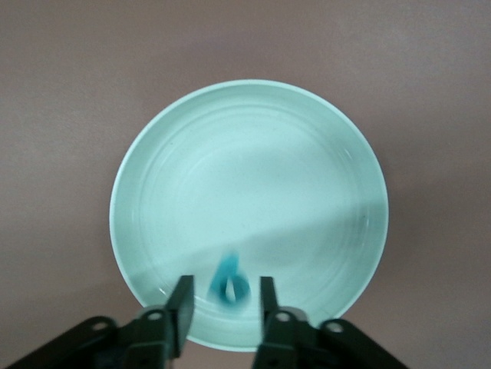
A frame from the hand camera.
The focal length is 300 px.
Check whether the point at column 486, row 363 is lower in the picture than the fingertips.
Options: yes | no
yes
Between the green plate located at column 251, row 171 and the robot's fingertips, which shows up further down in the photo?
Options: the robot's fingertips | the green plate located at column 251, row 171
the robot's fingertips
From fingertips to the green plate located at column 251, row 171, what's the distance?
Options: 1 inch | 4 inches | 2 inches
4 inches
